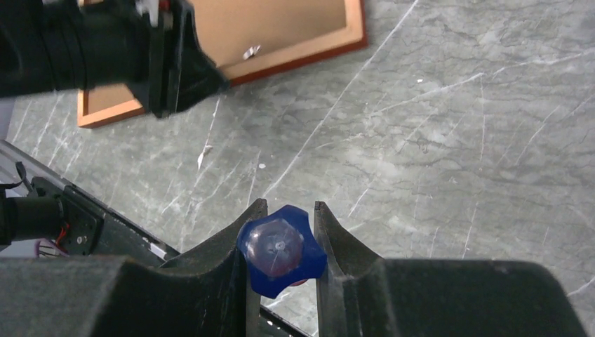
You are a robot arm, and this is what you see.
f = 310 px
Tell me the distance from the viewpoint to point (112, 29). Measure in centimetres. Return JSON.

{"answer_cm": 21.0}

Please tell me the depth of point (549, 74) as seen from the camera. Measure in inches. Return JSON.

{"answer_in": 8.6}

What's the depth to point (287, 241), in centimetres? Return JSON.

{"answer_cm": 8.8}

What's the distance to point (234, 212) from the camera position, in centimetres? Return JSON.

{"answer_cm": 33.3}

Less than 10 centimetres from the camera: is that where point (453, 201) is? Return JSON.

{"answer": false}

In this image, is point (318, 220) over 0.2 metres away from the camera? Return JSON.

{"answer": false}

